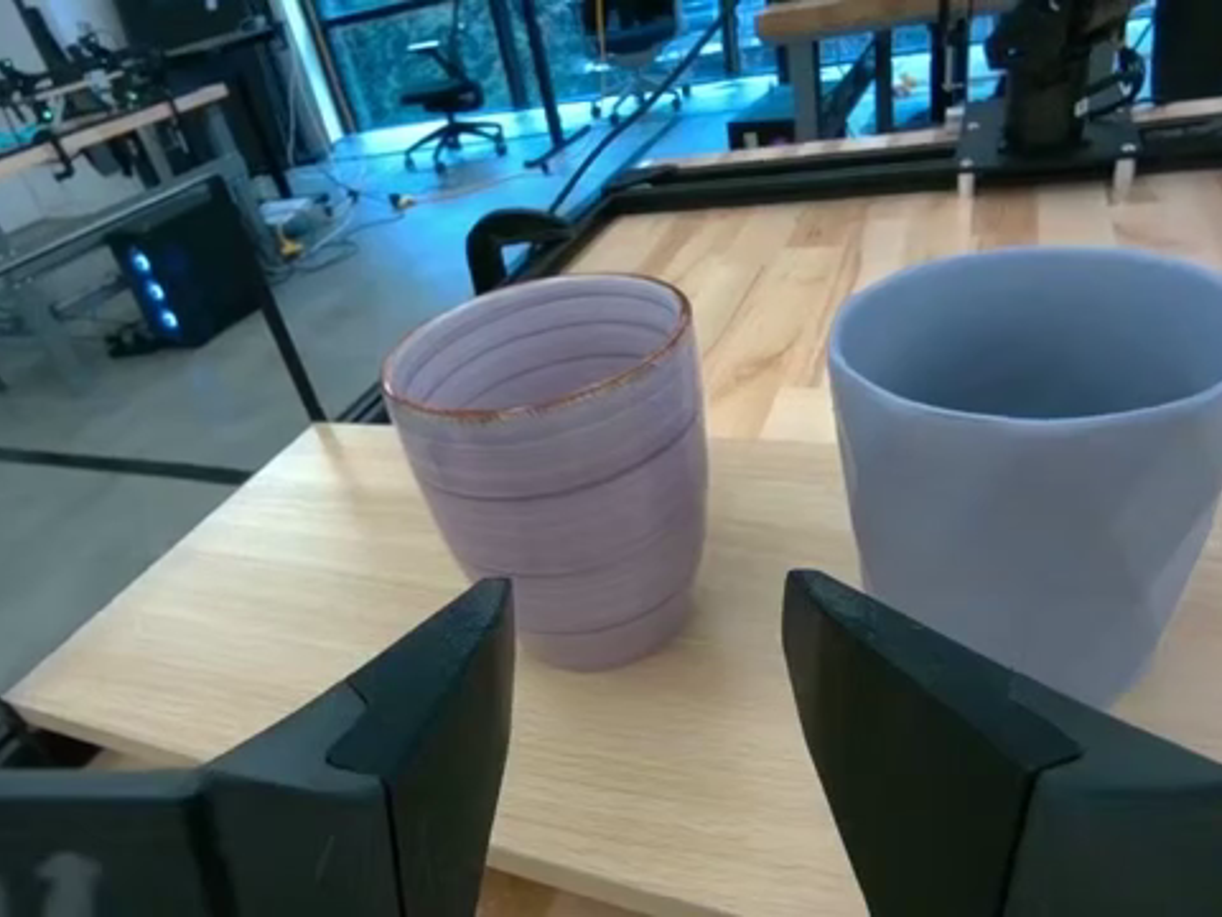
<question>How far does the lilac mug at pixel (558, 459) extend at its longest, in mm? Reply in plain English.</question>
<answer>The longest measurement of the lilac mug at pixel (558, 459) is around 123 millimetres.</answer>
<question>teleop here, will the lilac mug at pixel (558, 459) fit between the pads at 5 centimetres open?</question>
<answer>no</answer>
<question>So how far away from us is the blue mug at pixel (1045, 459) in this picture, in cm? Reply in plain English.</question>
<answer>The blue mug at pixel (1045, 459) is at a depth of 16.0 centimetres.</answer>
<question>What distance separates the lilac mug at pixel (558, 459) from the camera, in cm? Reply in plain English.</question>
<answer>From the lens, the lilac mug at pixel (558, 459) is about 20.2 centimetres away.</answer>
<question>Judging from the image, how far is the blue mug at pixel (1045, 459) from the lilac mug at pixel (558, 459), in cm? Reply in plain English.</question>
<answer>Between the blue mug at pixel (1045, 459) and the lilac mug at pixel (558, 459), the distance is 10.4 centimetres.</answer>
